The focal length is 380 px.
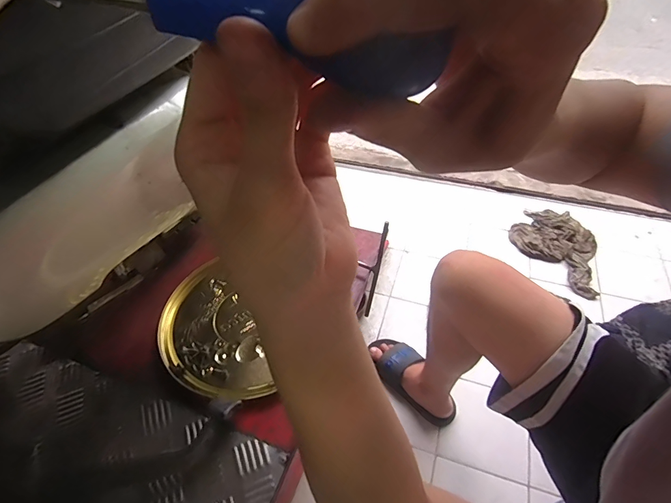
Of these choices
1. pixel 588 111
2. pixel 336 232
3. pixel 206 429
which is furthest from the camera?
pixel 206 429

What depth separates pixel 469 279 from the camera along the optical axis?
537mm

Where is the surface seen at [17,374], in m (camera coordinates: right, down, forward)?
(-0.428, 0.165, 0.516)

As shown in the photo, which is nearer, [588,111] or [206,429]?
[588,111]

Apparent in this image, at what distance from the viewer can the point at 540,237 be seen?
1221mm

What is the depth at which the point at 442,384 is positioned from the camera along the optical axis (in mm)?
778

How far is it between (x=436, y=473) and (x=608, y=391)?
1.384 feet

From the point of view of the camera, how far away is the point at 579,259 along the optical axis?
45.03 inches

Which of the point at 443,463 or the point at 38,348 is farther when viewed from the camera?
the point at 443,463

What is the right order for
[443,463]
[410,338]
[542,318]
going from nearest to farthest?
[542,318], [443,463], [410,338]

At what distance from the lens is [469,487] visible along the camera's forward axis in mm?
799

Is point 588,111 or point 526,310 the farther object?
point 526,310

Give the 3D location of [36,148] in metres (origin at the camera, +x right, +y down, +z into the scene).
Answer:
(-0.226, -0.077, 0.289)

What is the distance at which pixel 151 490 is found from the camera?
424 mm

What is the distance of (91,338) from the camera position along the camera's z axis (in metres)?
0.565

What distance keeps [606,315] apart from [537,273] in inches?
8.02

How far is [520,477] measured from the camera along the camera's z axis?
79.8 centimetres

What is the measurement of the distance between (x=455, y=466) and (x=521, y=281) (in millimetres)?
509

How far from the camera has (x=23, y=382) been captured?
1.692 ft

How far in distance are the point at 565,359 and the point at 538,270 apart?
2.490 ft

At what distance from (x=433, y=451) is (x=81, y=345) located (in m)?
0.717

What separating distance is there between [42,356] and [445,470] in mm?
774

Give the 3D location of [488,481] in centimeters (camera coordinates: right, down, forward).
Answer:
(32.2, 48.1, 80.4)
